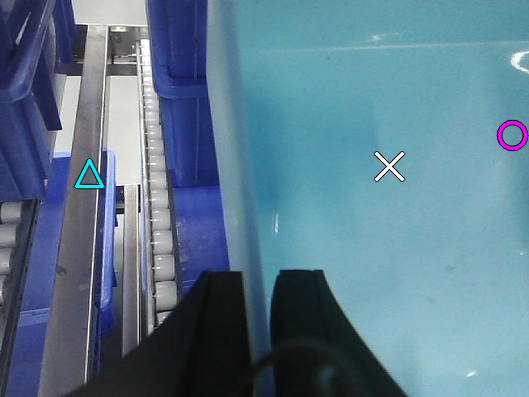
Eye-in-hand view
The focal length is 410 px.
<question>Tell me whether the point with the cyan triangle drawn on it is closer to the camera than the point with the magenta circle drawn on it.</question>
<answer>No</answer>
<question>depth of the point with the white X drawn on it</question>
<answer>0.214 metres.</answer>
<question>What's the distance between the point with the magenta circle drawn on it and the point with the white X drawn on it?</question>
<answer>Straight line: 0.070 metres.</answer>
